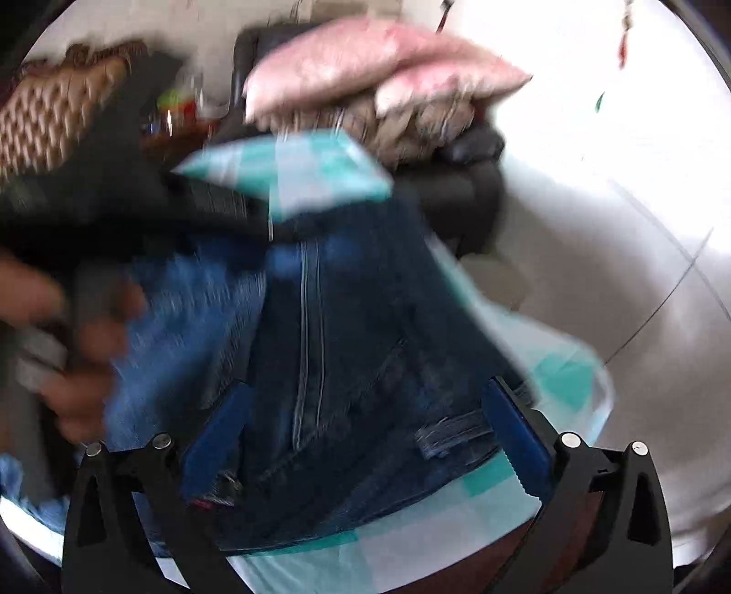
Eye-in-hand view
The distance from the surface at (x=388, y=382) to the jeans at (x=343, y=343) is 3.0 cm.
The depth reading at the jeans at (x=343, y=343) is 14.3 cm.
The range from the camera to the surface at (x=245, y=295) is 15.6 cm.
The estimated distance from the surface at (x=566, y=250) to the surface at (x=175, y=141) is 139.4 cm.
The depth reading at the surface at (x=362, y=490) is 10.0 cm.
